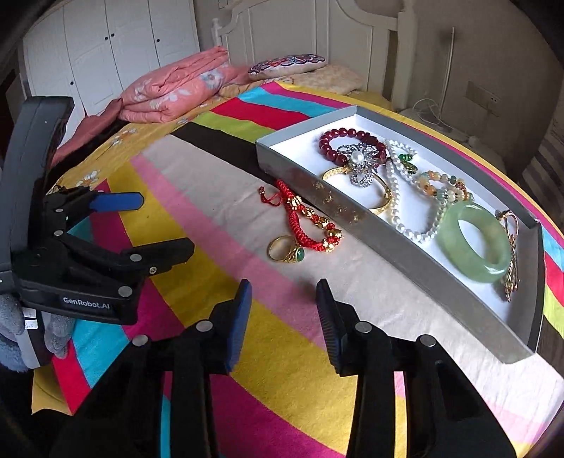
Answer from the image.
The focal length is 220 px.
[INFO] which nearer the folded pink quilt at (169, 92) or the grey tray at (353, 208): The grey tray
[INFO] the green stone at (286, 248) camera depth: 0.149 metres
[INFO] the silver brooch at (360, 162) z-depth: 0.174 metres
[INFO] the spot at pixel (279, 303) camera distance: 0.127 metres
